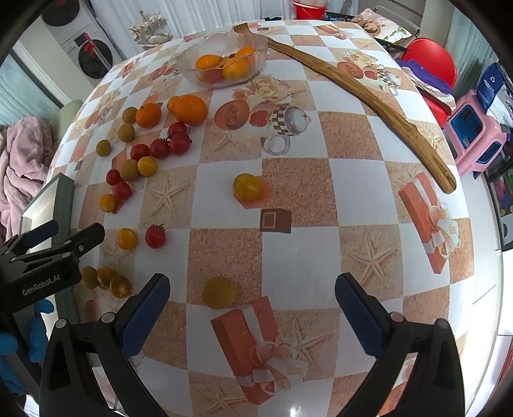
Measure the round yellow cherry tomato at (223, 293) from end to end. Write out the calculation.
Actual size ≈ 2.6 cm
Edges: (203, 287), (236, 298)
Size in the image = √((236 - 203)² + (298 - 287)²) = 35 px
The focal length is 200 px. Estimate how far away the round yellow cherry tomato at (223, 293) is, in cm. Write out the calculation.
Distance = focal length · actual size / size in the image = 200 · 2.6 / 35 = 14.9 cm
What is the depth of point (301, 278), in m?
0.146
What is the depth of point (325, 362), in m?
0.121
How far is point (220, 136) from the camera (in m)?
0.197
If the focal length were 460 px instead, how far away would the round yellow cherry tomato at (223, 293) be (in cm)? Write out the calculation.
Distance = focal length · actual size / size in the image = 460 · 2.6 / 35 = 34.2 cm
